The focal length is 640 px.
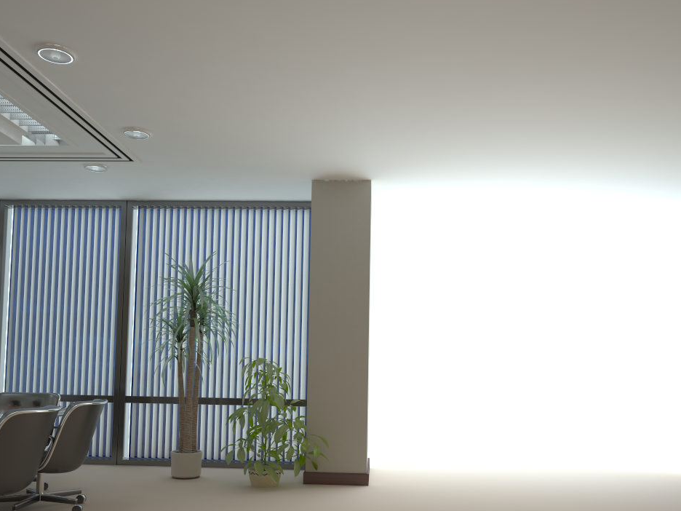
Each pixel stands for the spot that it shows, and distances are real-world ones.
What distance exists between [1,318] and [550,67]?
256 inches

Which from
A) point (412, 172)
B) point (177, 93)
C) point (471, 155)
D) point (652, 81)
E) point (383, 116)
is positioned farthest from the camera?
point (412, 172)

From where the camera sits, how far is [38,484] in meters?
4.83

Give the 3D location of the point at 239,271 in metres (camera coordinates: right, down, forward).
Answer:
(-1.19, 0.19, 7.53)

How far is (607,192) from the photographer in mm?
6862

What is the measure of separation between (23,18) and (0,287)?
15.3ft

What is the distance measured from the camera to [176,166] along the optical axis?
20.6 ft

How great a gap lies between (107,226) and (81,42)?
4040mm

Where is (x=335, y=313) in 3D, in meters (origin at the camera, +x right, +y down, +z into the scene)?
(-0.05, 0.58, 6.38)

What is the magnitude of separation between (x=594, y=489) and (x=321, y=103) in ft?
14.6

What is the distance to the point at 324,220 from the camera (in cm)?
655

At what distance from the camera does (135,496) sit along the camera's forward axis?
5.40 m

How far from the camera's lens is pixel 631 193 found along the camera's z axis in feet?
22.6

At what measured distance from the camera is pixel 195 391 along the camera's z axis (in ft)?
21.7

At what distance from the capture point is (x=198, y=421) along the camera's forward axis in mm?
7256

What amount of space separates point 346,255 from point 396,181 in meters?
0.91

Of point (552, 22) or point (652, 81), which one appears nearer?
point (552, 22)

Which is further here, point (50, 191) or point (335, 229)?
point (50, 191)

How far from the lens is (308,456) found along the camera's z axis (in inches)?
242

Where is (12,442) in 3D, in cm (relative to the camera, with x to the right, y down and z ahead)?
(-202, 114, 386)

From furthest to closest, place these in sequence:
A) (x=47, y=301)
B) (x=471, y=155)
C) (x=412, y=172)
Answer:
1. (x=47, y=301)
2. (x=412, y=172)
3. (x=471, y=155)

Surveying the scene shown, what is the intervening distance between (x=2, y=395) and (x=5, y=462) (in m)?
2.46

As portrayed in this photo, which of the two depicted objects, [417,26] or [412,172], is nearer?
[417,26]
